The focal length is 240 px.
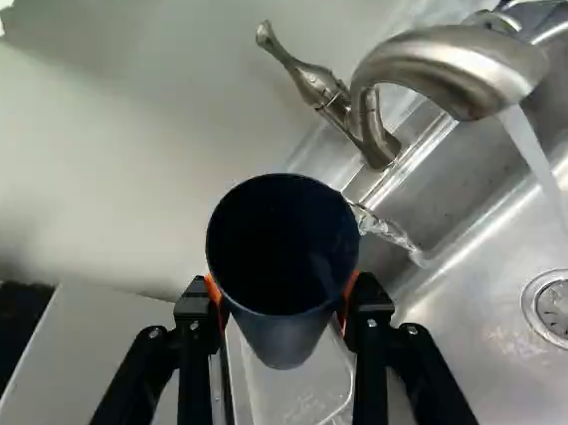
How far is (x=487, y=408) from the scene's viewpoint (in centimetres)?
32.7

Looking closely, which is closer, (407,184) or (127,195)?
(407,184)

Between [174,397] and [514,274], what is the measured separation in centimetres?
57.3

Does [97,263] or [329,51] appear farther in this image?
[97,263]

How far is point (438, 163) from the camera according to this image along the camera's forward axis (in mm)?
372

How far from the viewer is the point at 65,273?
0.459 metres

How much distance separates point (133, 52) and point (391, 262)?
52.7 cm

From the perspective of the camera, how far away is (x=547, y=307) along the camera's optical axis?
0.335 m

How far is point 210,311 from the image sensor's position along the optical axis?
0.416ft

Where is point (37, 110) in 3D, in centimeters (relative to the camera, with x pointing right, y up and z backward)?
(-34.3, 14.2, -32.2)

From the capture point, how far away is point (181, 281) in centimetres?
55.1

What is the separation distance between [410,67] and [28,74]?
450mm

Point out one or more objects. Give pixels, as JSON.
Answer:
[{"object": "clear splash", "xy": [391, 233]}]

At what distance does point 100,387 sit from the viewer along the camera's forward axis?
0.305 meters

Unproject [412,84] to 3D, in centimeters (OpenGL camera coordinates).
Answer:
(8.8, 8.8, -16.7)

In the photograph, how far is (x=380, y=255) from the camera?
0.436 meters

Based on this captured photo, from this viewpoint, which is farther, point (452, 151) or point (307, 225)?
point (452, 151)

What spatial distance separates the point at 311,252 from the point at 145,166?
0.356 meters
